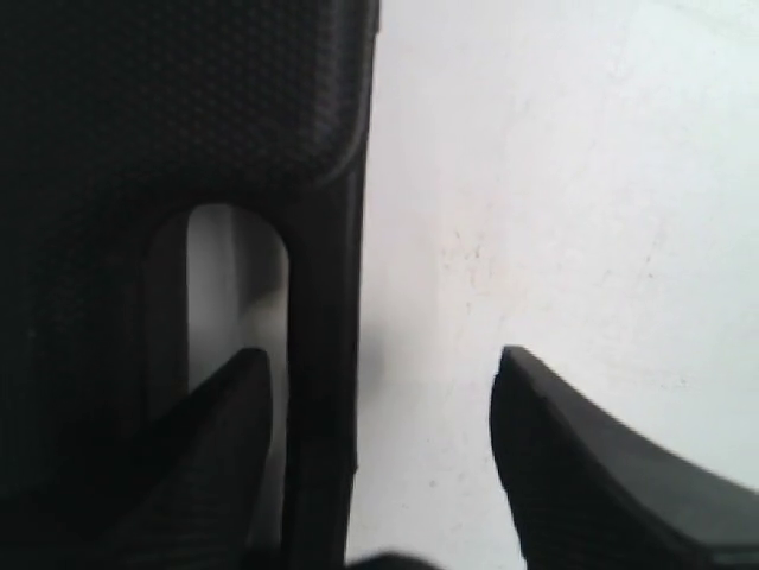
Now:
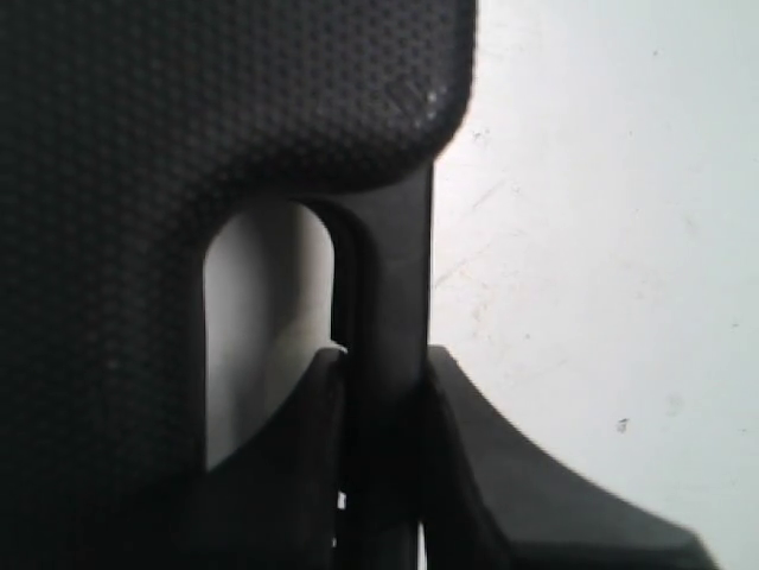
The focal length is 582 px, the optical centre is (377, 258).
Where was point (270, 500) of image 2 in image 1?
on the gripper
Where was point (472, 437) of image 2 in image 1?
on the gripper
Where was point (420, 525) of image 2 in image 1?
on the gripper
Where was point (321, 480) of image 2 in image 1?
on the gripper
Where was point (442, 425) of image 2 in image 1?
on the gripper
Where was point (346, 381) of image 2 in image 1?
on the gripper
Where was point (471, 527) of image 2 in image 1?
on the gripper
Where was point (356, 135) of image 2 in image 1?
moved
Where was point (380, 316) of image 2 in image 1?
moved
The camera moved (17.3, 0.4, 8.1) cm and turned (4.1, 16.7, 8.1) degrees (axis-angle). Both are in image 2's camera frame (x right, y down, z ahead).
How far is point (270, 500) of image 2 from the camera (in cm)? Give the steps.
Same point in image 1: it moves with the camera, so can't triangulate
Estimated depth ~ 6.3 cm
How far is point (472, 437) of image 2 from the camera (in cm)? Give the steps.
Same point in image 1: it moves with the camera, so can't triangulate
Estimated depth ~ 8.1 cm
